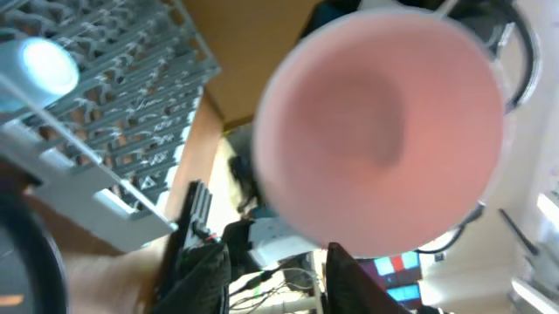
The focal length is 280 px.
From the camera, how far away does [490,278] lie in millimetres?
4384

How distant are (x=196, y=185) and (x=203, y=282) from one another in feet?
1.95

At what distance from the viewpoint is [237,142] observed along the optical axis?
276.7 cm

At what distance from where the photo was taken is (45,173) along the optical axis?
306 mm

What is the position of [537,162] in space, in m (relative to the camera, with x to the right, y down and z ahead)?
(3.282, 0.065, 3.576)

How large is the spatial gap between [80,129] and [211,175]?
36.9cm

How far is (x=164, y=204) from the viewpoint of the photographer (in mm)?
493

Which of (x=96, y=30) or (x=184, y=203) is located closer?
(x=96, y=30)

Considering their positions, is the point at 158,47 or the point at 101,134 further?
the point at 158,47

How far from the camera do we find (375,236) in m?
0.18

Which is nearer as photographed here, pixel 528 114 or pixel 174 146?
pixel 174 146

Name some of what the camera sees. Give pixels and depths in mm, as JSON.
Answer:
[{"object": "light-blue cup", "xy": [39, 67], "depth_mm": 268}]

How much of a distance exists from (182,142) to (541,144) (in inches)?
175.03

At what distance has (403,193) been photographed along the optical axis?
194 mm

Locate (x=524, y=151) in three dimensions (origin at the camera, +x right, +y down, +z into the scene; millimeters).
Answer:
(3044, -78, 3494)

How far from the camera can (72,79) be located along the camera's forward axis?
299 millimetres

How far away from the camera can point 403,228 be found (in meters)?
0.18

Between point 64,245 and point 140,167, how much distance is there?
0.16 m
